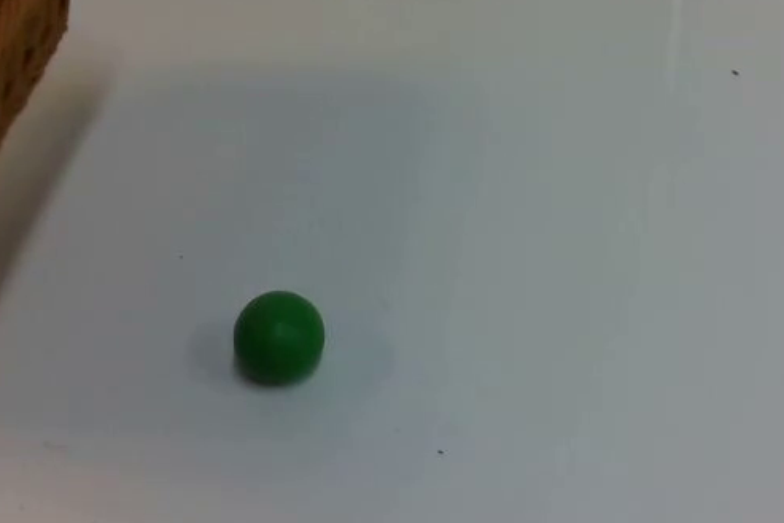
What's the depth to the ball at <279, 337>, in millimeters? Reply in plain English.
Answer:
Seen from the camera, the ball at <279, 337> lies at a depth of 453 mm.
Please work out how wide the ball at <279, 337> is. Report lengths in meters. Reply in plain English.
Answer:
The ball at <279, 337> has a width of 0.043 m.
